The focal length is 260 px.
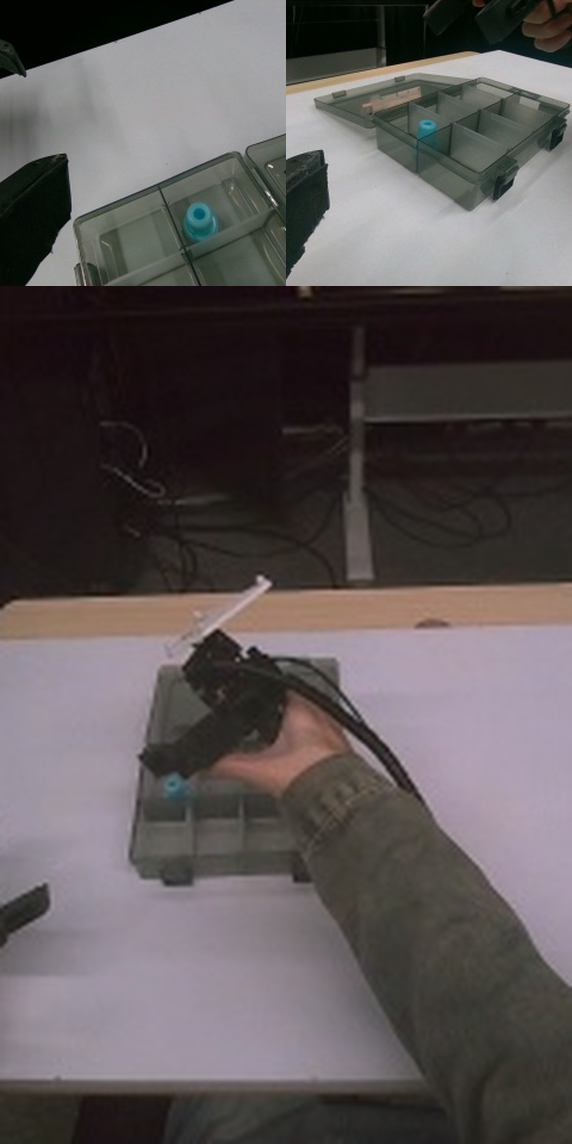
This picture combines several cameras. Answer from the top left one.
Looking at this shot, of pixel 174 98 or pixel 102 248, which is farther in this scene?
pixel 174 98

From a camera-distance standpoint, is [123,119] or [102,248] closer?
[102,248]

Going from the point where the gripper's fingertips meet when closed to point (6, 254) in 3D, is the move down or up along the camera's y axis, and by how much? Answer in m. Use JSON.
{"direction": "down", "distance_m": 0.019}

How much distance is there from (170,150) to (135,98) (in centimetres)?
8.3

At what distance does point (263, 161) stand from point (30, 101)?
0.272 metres

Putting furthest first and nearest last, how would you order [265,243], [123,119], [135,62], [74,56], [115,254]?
[74,56] → [135,62] → [123,119] → [115,254] → [265,243]

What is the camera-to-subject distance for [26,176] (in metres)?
0.075

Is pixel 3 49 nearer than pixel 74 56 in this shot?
Yes

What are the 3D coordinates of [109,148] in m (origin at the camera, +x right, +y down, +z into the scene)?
(-0.033, 0.005, 0.265)

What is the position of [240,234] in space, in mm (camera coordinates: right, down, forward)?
(69, 64, 176)

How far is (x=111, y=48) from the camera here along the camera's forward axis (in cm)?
35.3

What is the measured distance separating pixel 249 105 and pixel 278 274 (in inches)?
6.17

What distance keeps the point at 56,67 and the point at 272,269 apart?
0.331 metres

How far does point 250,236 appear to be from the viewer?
18.9cm

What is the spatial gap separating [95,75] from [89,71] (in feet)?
0.039

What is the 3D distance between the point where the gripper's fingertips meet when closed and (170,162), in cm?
13.1

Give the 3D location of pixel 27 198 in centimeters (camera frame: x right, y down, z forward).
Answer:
(-2.9, 1.4, 6.8)

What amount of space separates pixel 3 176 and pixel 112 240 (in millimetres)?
135

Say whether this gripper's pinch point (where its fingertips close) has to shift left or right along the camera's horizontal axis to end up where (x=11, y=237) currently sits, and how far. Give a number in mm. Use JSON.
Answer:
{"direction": "left", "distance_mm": 51}

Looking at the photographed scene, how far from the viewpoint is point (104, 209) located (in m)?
0.187

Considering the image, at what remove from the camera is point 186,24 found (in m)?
0.351

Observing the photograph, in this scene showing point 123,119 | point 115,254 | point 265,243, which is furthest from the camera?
point 123,119

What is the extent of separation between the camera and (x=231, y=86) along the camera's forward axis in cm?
27.5

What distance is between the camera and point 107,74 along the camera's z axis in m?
0.326

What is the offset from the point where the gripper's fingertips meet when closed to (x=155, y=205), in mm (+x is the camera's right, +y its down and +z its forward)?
(-10, 44, 98)

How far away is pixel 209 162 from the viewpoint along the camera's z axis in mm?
187

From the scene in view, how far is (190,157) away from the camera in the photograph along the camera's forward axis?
239 mm
